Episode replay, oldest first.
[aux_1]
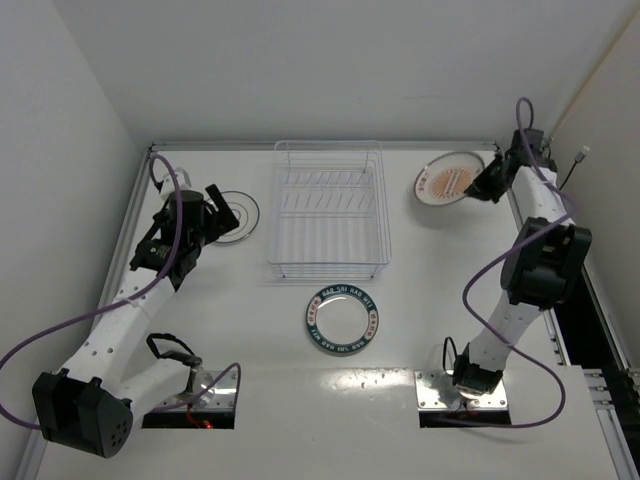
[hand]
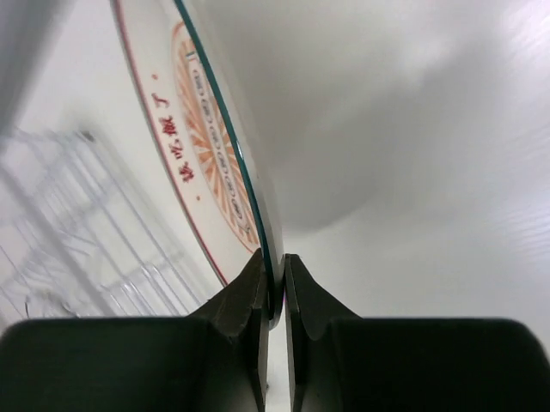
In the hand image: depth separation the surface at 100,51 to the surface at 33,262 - 26.8 cm
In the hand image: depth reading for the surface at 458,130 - 20.5 cm
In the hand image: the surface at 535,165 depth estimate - 19.4 cm
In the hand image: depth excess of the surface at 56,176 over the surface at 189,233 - 7.7 cm
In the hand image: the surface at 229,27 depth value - 24.6 cm
